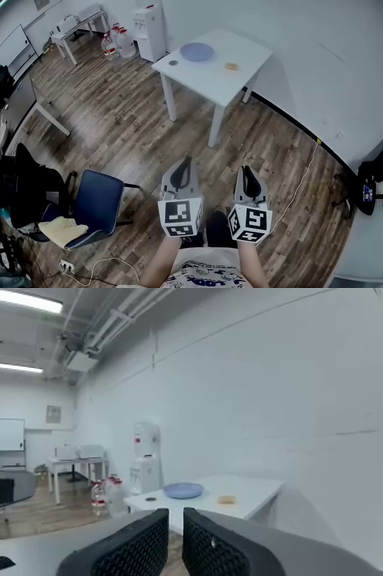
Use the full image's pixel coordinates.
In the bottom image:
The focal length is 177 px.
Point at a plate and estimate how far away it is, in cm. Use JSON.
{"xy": [183, 490], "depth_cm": 101.7}
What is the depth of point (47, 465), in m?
3.157
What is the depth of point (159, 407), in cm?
225.4
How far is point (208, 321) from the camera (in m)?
1.703
